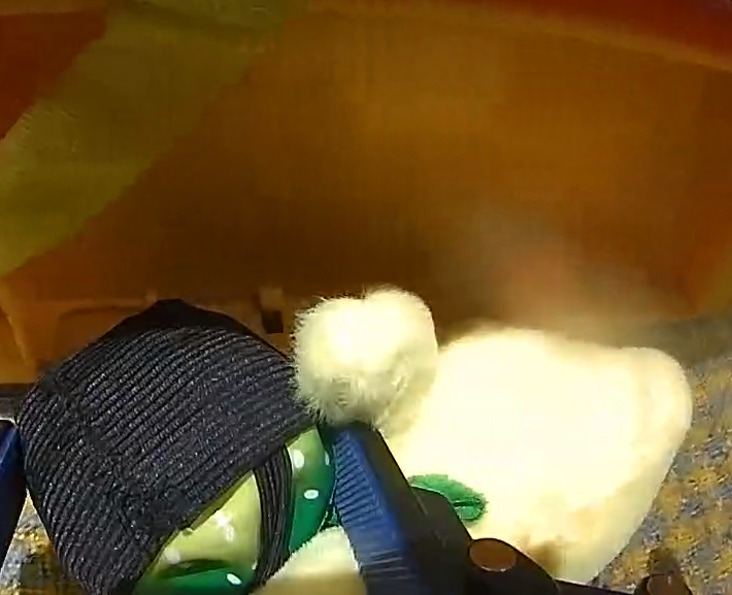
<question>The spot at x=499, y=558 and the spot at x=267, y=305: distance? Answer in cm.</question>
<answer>Around 8.7 cm.</answer>
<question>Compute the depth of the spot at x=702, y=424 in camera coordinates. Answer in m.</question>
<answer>Around 0.199 m.</answer>
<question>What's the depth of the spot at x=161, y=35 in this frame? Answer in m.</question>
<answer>Around 0.073 m.</answer>
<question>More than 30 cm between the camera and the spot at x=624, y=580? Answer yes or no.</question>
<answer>No.</answer>
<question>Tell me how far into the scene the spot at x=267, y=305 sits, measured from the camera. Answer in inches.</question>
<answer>Around 5.8 in.</answer>
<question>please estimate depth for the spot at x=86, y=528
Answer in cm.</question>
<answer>Around 8.6 cm.</answer>
